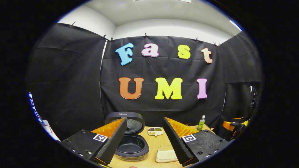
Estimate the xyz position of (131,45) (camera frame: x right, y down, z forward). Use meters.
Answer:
(-0.243, -0.601, 0.939)

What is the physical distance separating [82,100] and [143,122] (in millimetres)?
752

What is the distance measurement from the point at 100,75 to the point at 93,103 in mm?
437

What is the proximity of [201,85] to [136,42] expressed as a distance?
41.99 inches

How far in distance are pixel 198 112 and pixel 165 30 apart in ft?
5.075

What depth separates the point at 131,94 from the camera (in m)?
0.912

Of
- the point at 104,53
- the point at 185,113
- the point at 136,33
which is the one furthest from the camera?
the point at 136,33

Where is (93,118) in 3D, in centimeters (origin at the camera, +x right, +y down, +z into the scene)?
(-69.7, 48.8, 70.6)

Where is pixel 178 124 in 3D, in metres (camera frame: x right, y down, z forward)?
(0.049, 0.075, 0.108)

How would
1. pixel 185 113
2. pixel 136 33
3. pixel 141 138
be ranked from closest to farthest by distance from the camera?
pixel 141 138 < pixel 185 113 < pixel 136 33

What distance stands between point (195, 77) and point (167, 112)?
1.921 feet

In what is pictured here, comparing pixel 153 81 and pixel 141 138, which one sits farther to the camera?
pixel 153 81

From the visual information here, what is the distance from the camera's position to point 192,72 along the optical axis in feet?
2.827

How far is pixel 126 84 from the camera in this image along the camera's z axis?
0.927 metres

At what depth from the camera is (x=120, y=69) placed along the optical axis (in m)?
0.950

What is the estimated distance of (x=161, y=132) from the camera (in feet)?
1.971

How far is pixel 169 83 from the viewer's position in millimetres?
890

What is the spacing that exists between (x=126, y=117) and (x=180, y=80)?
77.1cm

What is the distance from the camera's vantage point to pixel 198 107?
2.641ft

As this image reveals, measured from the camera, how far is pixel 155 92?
89.8cm

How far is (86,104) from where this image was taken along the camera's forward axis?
25.76 inches

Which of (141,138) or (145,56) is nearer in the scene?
(141,138)

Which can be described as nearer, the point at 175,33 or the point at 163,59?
the point at 163,59
